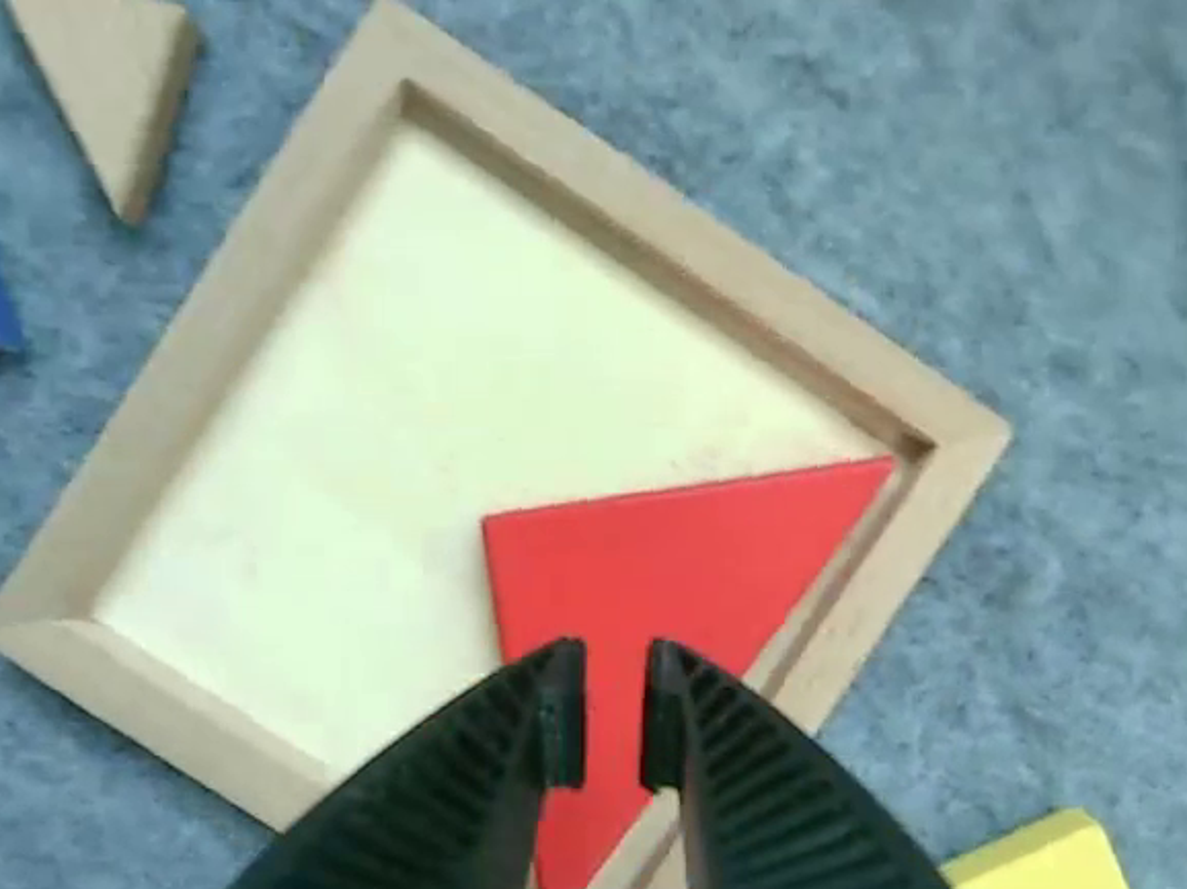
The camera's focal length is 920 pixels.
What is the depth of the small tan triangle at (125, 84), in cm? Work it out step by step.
Actual size ≈ 2.3 cm
Edges: (64, 116), (196, 48)
Apparent size = √((196 - 64)² + (116 - 48)²) = 148 px
Distance from the camera = focal length × actual size / apparent size = 920 × 2.3 / 148 = 14.3 cm
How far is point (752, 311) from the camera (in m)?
0.148
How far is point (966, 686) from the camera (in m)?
0.159
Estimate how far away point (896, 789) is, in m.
0.159
